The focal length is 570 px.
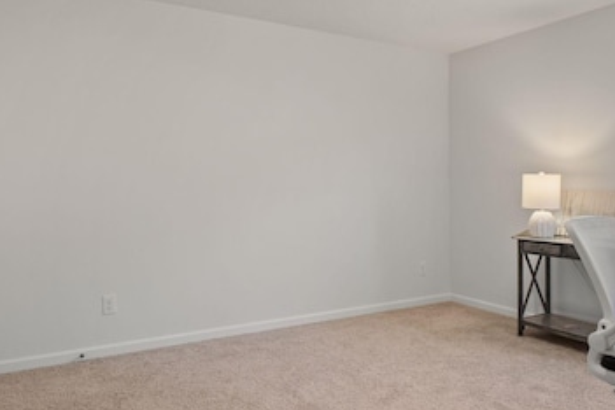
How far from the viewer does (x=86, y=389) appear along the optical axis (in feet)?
10.5

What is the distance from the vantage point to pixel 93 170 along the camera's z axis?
3715 millimetres

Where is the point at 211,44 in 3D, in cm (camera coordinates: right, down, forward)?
(-68, -115, 407)

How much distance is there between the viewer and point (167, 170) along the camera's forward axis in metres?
3.95

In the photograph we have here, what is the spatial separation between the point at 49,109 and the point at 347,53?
2314 millimetres

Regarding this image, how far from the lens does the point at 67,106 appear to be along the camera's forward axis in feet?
11.9

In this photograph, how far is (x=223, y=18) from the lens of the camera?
410 cm

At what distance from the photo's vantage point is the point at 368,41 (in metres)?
4.77

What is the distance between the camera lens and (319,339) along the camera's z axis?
4.10 metres

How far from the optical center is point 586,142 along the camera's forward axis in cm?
398

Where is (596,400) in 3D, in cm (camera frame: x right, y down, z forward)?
(148, 100, 288)

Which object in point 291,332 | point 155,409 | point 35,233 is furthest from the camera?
point 291,332

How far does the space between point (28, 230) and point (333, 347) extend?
80.8 inches

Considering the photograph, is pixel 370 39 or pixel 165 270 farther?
pixel 370 39

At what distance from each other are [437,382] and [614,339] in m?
1.37

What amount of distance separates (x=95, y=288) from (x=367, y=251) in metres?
2.15

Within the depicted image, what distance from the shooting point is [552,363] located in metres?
3.46

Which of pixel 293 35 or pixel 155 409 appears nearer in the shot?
pixel 155 409

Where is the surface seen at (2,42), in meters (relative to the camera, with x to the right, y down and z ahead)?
(-1.79, -0.96, 3.42)

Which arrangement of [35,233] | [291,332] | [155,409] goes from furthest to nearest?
[291,332], [35,233], [155,409]

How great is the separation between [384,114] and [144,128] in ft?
6.75

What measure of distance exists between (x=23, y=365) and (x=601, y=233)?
3.28 metres
